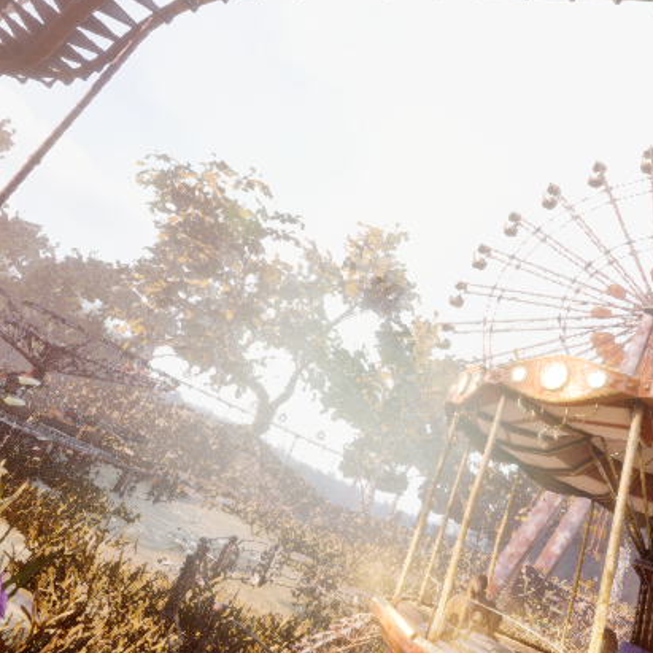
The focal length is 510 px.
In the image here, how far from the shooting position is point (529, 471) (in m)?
11.9

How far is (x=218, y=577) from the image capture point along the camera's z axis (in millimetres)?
10740

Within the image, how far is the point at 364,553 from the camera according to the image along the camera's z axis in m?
31.3

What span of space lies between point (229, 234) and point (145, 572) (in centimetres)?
4127

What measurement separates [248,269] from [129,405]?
1830cm

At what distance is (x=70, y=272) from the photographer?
240 feet

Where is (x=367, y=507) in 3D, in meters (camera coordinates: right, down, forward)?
(6.54, 26.41, 77.21)

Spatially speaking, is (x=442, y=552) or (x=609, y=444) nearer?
(x=609, y=444)

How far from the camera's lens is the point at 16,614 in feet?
21.1

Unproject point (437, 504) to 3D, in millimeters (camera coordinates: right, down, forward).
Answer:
(16424, 25449, 74440)

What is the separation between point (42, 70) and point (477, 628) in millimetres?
16703

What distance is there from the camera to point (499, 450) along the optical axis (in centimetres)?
1159

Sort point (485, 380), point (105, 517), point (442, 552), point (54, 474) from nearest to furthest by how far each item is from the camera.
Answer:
point (485, 380)
point (105, 517)
point (54, 474)
point (442, 552)

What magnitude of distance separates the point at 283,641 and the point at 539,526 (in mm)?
34520

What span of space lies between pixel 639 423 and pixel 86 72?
49.3 ft

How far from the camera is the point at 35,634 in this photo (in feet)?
18.1

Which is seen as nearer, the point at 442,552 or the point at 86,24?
the point at 86,24

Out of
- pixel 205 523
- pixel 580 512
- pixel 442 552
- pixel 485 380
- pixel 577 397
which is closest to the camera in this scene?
pixel 577 397

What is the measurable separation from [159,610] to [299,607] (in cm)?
545

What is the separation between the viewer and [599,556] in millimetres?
38151

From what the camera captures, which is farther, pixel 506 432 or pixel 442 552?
pixel 442 552

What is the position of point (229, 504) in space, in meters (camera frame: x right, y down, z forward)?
(-5.62, 10.59, 32.57)

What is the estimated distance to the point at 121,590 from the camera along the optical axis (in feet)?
27.2
